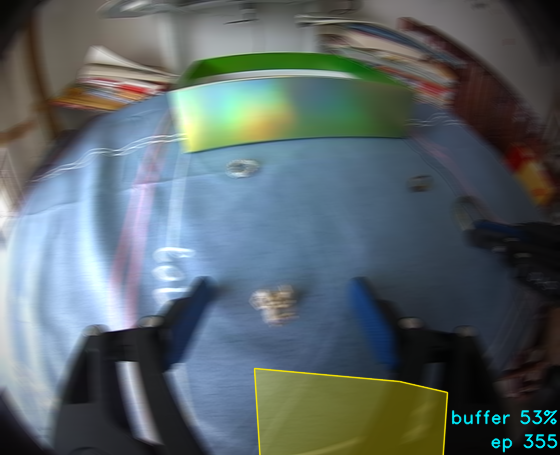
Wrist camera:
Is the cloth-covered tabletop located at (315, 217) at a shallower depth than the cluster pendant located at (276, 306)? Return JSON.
{"estimate": false}
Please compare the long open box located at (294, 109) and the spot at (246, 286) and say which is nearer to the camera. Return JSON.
{"estimate": "spot at (246, 286)"}
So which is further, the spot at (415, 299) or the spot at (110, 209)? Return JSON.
{"estimate": "spot at (110, 209)"}
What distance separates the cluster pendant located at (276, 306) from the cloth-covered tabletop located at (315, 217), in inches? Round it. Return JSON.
{"estimate_in": 3}
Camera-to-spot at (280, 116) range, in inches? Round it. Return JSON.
{"estimate_in": 8}
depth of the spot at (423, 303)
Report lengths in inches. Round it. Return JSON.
{"estimate_in": 4}
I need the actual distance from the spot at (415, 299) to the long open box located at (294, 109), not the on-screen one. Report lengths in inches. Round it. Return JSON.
{"estimate_in": 8}
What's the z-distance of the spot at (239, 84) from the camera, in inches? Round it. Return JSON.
{"estimate_in": 6}
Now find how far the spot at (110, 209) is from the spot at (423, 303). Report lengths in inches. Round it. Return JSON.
{"estimate_in": 11}
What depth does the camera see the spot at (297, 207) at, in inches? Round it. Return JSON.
{"estimate_in": 6}
